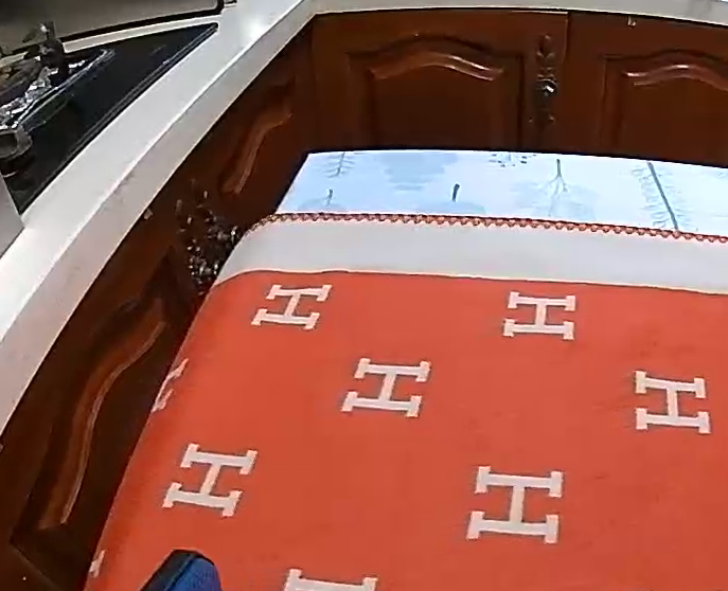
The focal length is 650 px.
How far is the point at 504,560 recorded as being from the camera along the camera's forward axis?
300 mm

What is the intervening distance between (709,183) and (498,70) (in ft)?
1.333

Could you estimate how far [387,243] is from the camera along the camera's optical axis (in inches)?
20.30

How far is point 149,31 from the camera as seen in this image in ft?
2.619

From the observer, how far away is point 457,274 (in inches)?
18.73

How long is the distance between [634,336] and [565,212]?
0.157 metres

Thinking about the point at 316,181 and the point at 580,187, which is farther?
the point at 316,181

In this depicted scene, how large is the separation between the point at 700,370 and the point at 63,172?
0.507 meters

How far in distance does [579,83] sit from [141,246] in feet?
2.099

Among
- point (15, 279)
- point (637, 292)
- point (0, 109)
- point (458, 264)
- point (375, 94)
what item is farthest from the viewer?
point (375, 94)

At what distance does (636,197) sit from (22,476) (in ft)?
1.746

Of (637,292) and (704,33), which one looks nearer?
(637,292)

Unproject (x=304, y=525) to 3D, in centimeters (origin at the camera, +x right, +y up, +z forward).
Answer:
(-3.5, -12.1, 33.3)

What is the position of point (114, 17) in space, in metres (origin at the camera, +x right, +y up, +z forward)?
(-0.378, 0.409, 0.848)

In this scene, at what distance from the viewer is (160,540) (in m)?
0.337

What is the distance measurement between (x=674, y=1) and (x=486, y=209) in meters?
0.487

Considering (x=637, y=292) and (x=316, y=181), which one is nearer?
(x=637, y=292)

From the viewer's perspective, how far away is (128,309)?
50.9cm

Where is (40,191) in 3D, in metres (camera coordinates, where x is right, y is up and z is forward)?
(-0.261, 0.088, 0.474)

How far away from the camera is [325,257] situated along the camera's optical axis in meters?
0.511

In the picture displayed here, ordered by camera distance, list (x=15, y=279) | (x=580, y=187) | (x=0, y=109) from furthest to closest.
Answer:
(x=0, y=109)
(x=580, y=187)
(x=15, y=279)

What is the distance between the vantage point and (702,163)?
88.1 cm

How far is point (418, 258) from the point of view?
0.496 m
